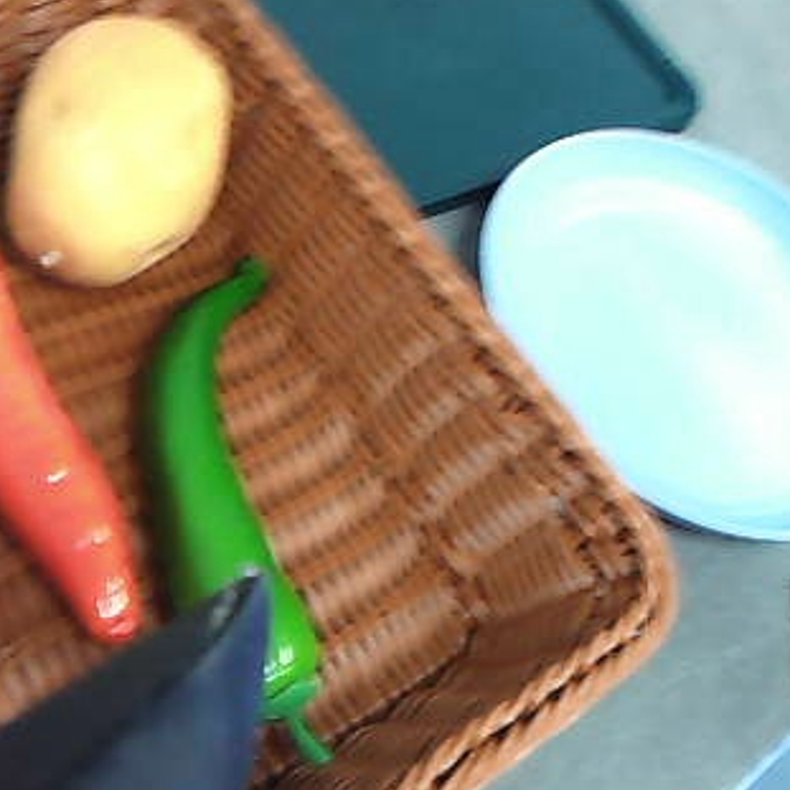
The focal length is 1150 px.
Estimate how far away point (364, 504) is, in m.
0.365
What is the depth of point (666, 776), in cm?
36.9
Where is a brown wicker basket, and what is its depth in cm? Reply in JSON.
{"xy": [445, 529], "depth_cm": 36.3}
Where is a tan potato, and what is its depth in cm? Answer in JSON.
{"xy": [118, 146], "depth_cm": 33.4}
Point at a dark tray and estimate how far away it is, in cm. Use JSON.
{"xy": [430, 31], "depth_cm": 53.3}
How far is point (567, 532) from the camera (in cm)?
34.3
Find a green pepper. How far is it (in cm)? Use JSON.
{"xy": [201, 483], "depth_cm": 31.5}
